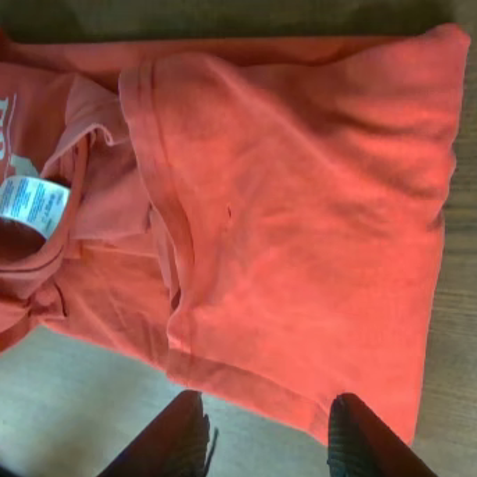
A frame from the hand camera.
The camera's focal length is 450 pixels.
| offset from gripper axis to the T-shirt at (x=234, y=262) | 1.7 centimetres left and 2.9 centimetres down |
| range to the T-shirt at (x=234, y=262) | 22.7 centimetres |
